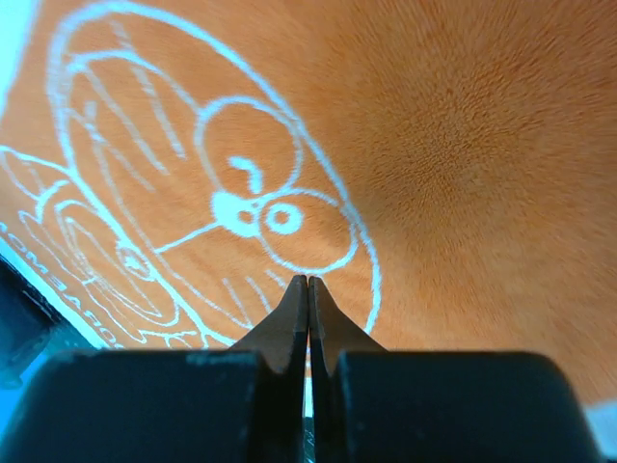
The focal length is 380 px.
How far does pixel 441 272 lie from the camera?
15.3cm

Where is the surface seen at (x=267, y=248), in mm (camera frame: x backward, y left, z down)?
(-198, 23, 7)

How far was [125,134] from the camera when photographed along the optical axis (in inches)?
7.77

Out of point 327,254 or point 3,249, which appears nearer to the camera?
point 327,254

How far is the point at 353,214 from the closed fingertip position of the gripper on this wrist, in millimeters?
35

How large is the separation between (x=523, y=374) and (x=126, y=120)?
206 millimetres

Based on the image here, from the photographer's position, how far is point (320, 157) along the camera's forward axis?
148 mm

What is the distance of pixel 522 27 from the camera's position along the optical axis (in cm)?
9.5

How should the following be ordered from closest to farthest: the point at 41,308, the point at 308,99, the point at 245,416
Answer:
the point at 245,416, the point at 308,99, the point at 41,308

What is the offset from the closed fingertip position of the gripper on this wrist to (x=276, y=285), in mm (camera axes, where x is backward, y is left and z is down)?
(-64, 19, 8)

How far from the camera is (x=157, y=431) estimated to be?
30 millimetres

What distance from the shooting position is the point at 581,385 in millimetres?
152

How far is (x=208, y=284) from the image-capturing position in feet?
0.817

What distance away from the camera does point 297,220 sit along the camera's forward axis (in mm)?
175

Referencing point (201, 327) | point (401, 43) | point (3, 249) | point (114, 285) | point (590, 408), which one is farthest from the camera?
point (3, 249)

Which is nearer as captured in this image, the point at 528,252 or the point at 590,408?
the point at 528,252

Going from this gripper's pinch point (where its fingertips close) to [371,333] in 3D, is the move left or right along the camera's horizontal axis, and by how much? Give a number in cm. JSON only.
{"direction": "right", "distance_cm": 3.3}

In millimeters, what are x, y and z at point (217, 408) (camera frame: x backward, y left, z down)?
(-31, 8, 14)

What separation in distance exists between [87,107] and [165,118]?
5.8 centimetres

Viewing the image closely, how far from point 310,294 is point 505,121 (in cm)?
7.9

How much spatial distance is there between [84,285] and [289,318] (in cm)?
35.3

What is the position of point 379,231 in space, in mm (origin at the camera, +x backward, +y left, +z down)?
(-155, -28, -2)

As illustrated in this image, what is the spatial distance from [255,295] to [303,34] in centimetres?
15.2

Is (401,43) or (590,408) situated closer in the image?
(401,43)

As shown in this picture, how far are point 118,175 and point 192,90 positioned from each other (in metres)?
0.096

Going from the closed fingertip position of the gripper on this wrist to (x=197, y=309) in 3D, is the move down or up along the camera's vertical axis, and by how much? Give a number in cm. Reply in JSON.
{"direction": "down", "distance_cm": 3.5}

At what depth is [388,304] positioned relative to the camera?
17.9 centimetres
